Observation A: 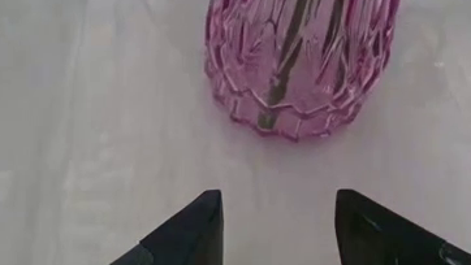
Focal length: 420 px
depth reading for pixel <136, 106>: 17.5 centimeters
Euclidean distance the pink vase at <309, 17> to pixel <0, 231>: 12.4 centimeters
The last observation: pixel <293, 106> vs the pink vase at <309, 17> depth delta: 2.3 centimeters
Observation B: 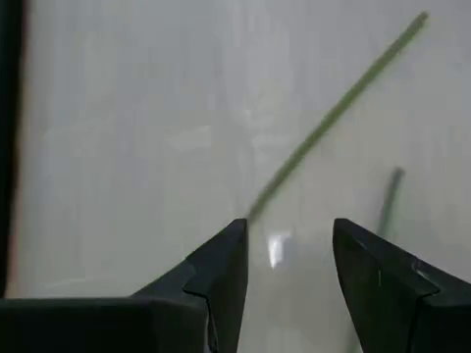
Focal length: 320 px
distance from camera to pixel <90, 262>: 20.7 centimeters
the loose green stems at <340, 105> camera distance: 18.1 centimeters
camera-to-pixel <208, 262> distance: 7.4 centimeters
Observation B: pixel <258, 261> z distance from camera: 17.6 centimeters
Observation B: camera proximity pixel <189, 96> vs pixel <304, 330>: Pixel <304, 330>
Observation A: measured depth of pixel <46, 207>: 14.9 centimeters
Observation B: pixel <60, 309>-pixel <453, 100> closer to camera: Pixel <60, 309>
